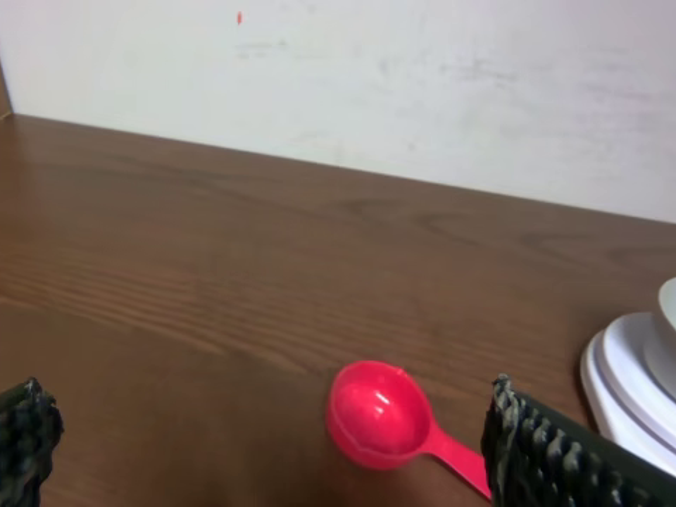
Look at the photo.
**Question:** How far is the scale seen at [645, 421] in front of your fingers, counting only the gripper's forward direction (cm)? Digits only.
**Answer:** 13.9

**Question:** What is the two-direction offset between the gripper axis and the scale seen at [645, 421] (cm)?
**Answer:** right by 23.3 and down by 14.9

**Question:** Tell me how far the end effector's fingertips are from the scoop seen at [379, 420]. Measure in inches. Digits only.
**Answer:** 9.1

